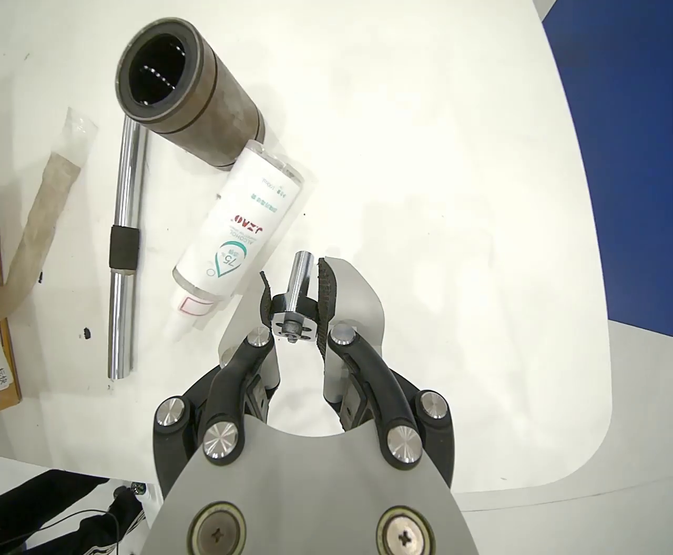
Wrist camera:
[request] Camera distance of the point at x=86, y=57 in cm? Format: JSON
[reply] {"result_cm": 21.0}
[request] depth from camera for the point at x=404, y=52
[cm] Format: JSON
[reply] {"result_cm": 15.0}
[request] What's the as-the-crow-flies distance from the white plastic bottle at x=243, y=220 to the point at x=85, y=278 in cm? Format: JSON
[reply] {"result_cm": 18.1}
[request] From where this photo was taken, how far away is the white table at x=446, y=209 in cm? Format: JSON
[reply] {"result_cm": 15.0}
